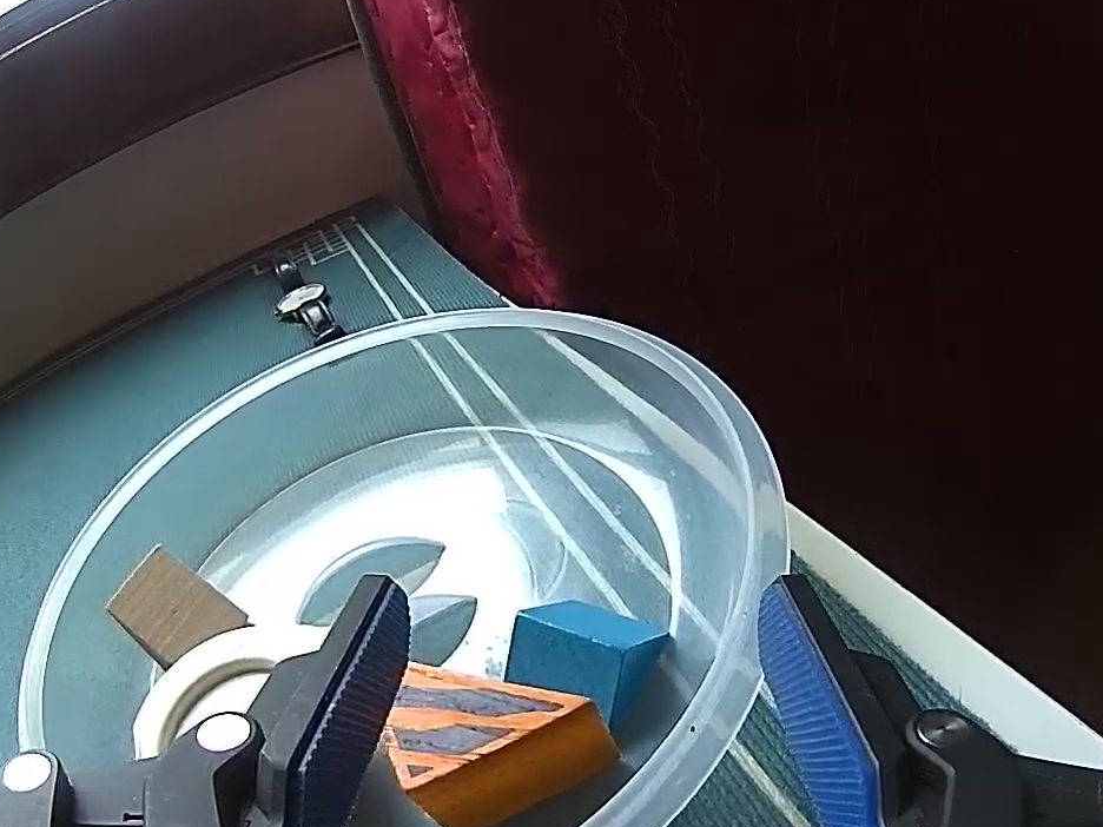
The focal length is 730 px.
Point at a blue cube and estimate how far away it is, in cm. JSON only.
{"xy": [585, 653], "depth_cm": 16.0}
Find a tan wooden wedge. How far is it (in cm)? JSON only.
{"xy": [172, 608], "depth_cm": 19.6}
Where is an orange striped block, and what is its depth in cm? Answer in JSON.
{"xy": [495, 748], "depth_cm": 13.0}
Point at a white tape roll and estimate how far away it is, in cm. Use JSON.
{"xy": [195, 685], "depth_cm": 16.2}
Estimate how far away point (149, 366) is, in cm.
39.7
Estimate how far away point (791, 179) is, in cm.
37.2
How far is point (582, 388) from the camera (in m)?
0.254
